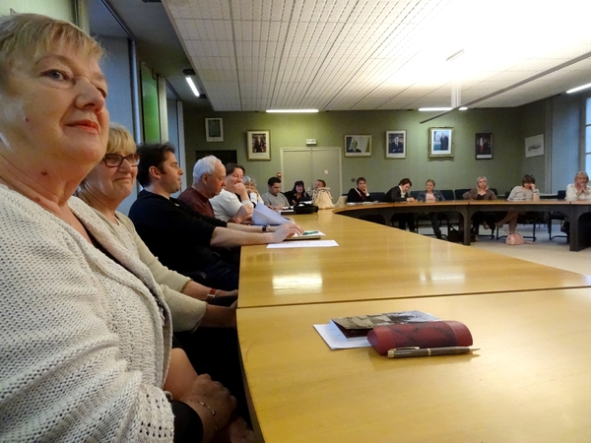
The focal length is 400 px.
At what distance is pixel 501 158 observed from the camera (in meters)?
10.7

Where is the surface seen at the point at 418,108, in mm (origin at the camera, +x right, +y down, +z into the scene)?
(3096, -2848, 10133)

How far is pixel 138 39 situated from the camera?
18.8ft

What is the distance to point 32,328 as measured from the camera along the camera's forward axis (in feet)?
1.74

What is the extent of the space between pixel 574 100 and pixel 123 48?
9.52m

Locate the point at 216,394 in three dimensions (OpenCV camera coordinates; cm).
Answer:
(-19, 42, 97)

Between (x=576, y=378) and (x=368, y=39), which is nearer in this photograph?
(x=576, y=378)

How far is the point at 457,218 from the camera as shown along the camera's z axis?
31.4 feet

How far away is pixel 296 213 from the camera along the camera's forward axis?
15.7ft

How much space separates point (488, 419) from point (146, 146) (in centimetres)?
220

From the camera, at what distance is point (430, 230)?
385 inches

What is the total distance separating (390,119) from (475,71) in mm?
3714

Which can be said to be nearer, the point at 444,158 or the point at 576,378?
the point at 576,378

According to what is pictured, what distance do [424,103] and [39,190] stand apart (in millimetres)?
9747

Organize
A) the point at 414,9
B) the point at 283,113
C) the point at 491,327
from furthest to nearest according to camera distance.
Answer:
the point at 283,113 > the point at 414,9 > the point at 491,327

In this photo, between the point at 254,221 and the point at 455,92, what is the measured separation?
642 cm

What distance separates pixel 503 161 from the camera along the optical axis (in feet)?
35.1

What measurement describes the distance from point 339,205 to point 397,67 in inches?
94.7

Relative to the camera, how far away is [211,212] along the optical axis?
10.4 feet

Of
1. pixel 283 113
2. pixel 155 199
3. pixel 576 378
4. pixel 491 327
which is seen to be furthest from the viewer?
pixel 283 113

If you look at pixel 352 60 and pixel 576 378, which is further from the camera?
pixel 352 60

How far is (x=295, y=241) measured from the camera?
7.52 ft

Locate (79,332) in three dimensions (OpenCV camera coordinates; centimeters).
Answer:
(-31, 16, 57)
